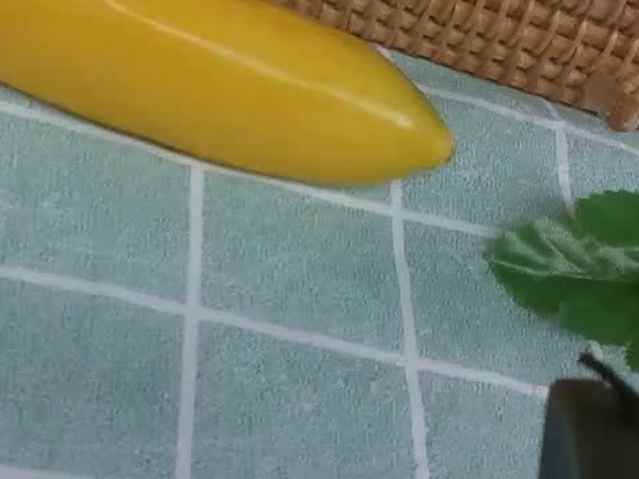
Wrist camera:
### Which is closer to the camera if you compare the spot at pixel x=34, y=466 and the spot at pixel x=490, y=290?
The spot at pixel x=34, y=466

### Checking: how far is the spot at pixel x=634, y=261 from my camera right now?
292 mm

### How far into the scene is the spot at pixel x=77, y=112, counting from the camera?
269 mm

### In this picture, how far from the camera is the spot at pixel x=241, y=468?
238 mm

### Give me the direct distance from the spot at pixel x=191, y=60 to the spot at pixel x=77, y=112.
31 mm

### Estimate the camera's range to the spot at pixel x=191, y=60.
256 mm

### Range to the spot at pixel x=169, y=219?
270 mm

